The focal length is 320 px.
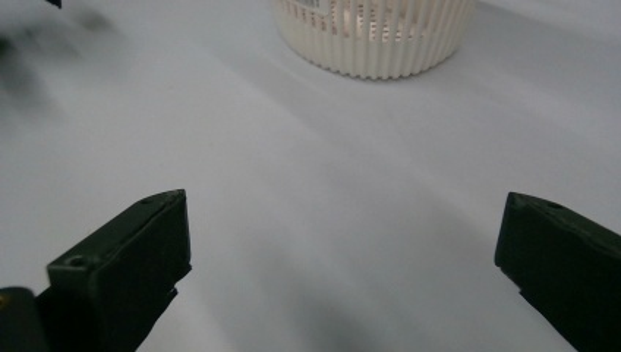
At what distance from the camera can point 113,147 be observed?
0.666 ft

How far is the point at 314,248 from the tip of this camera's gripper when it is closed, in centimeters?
4.8

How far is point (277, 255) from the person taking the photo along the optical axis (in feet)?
0.496

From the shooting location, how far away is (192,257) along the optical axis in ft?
0.509

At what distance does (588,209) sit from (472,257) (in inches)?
2.49

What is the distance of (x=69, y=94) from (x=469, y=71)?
0.292 metres

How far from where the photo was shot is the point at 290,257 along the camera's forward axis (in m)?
0.150

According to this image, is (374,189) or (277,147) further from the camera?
(277,147)

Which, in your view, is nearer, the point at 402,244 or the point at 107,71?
the point at 402,244

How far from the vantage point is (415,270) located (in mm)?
141

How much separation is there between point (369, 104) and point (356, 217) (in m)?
0.081

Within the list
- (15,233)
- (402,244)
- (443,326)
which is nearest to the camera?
(443,326)

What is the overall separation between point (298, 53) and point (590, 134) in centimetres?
19.0

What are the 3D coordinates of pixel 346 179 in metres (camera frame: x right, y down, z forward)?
(0.020, 0.002, 0.172)

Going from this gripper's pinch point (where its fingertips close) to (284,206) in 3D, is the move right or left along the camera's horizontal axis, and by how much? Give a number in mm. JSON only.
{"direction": "left", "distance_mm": 22}

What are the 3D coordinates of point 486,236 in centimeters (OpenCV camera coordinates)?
(8.2, 2.8, 14.6)

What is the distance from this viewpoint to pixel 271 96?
0.709ft

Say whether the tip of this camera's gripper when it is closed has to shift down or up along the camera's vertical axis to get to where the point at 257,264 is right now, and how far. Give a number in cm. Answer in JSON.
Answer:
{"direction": "down", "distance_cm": 3.5}

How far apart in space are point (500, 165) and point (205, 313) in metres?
0.164

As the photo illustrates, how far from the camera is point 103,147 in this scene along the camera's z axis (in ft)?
0.669

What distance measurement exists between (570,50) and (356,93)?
6.00 inches

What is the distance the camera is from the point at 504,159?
17.0 centimetres

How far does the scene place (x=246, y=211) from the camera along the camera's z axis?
0.546 ft

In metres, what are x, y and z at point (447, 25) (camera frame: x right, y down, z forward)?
(0.084, -0.091, 0.193)

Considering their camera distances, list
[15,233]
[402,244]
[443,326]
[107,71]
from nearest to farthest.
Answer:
[443,326]
[402,244]
[15,233]
[107,71]

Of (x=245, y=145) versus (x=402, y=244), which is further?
(x=245, y=145)

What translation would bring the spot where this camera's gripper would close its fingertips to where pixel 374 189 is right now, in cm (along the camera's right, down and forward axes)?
(2.5, 0.1, 5.4)
